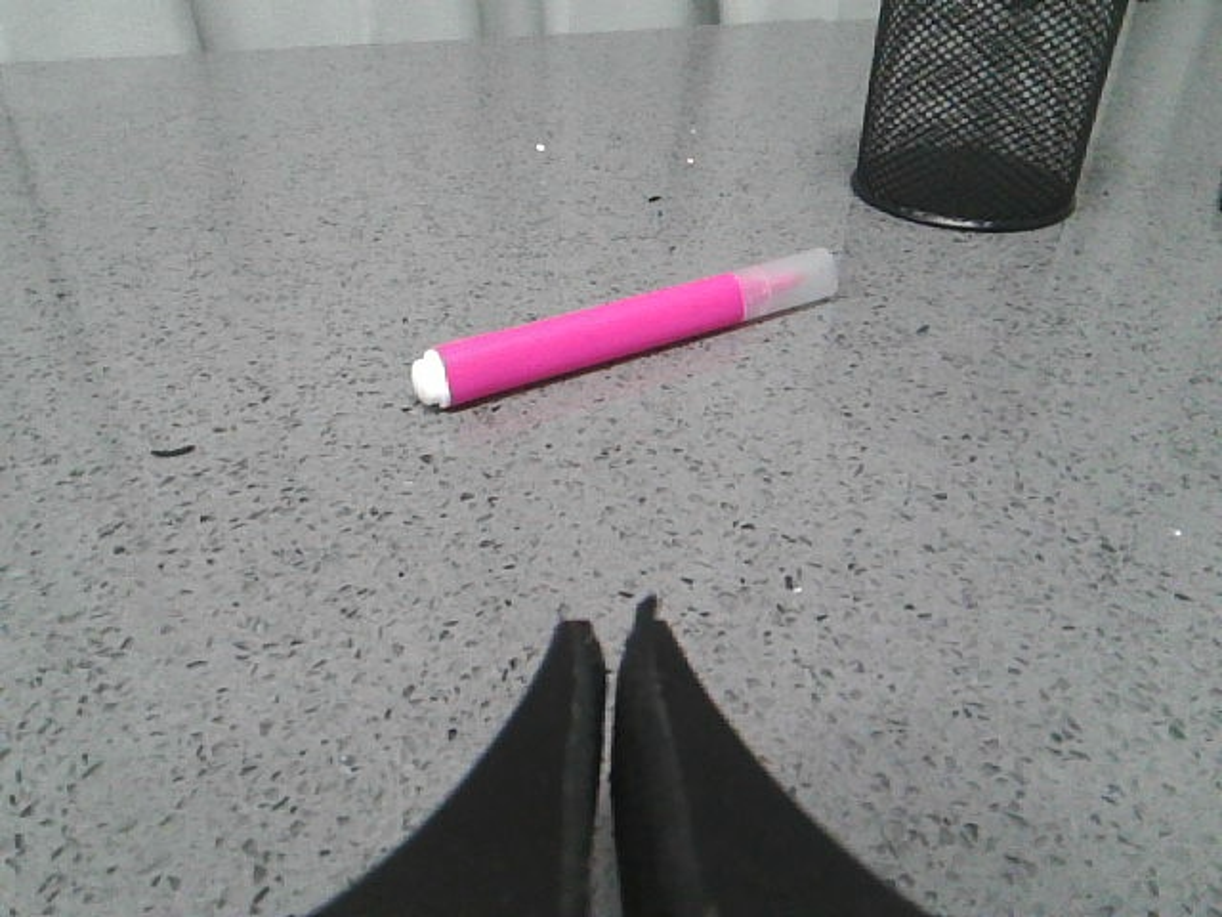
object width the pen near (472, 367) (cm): 1.5
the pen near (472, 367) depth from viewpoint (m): 0.236
